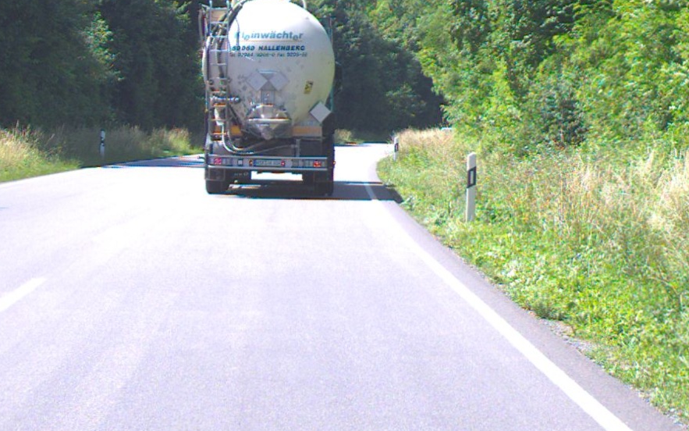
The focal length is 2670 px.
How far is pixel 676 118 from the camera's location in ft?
142

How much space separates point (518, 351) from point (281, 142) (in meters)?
32.4

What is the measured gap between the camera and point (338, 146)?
49.6 m

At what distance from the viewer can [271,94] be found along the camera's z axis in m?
49.5

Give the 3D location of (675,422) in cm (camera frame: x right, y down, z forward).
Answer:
(169, 105, 1373)

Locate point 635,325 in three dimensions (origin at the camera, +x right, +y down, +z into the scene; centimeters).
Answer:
(205, 77, 1884)

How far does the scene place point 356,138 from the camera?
51703 mm

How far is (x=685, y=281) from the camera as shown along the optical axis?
66.2ft

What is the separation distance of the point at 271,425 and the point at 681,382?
3.35 metres

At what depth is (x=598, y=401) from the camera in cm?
1456

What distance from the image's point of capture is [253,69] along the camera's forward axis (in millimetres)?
49439

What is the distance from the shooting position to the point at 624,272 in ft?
76.9

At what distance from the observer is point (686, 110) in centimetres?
4342

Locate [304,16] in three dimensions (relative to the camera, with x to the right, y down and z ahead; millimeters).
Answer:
(-739, -3655, 49511)
